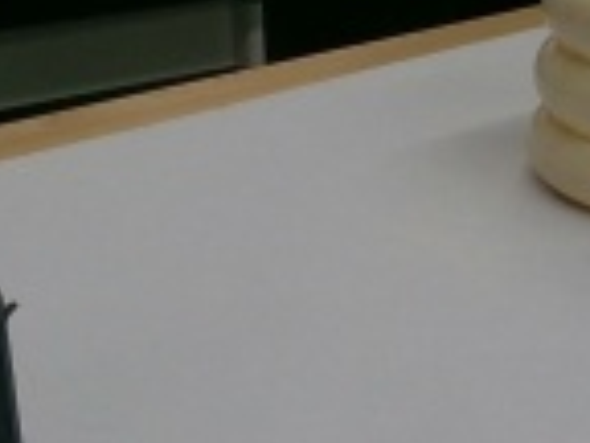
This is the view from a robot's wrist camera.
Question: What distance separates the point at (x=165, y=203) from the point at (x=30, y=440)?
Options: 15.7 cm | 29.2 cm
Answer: 15.7 cm

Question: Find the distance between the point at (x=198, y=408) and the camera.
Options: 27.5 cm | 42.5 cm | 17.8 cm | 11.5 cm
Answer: 27.5 cm

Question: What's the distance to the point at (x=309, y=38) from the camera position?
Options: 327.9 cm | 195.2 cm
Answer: 195.2 cm

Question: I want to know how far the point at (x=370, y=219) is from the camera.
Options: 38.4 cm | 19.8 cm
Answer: 38.4 cm

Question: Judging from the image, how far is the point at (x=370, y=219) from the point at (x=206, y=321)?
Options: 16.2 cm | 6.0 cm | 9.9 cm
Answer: 9.9 cm

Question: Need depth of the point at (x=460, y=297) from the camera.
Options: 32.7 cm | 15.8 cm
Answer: 32.7 cm

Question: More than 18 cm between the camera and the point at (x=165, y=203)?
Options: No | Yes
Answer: Yes

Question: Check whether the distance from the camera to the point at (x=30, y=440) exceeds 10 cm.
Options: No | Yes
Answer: Yes

